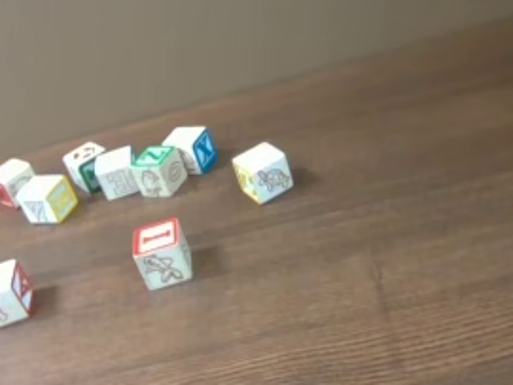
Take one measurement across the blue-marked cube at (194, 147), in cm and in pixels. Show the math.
Physical span: about 4.3 cm
Endpoints: (177, 127), (211, 166)
Apparent span = sqrt((211 - 177)^2 + (166 - 127)^2) = 52 px
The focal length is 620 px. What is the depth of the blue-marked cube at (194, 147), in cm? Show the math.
Distance from the camera = focal length * physical span / apparent span = 620 * 4.3 / 52 = 51.3 cm
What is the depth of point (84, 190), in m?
0.532
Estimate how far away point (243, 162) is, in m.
0.452
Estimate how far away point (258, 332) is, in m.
0.345
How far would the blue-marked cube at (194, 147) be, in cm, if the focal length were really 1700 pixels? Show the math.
Distance from the camera = focal length * physical span / apparent span = 1700 * 4.3 / 52 = 140.6 cm
